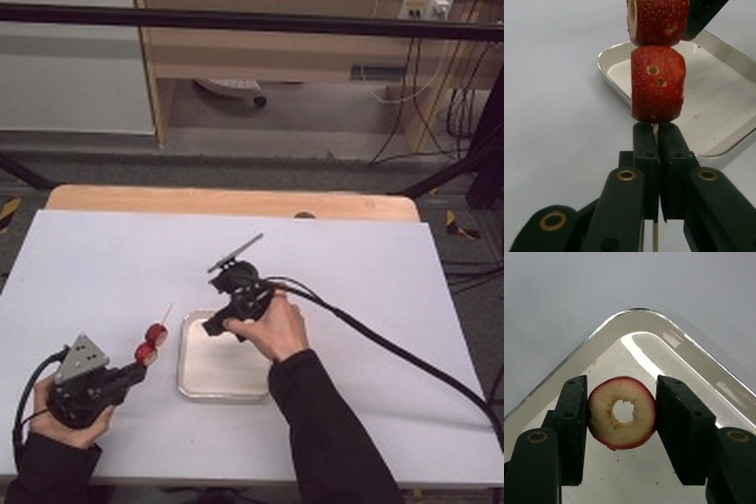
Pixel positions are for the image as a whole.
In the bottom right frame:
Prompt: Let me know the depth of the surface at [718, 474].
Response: 0.07 meters

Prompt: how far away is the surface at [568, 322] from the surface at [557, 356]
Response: 0.03 meters

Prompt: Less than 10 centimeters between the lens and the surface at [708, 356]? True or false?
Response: False

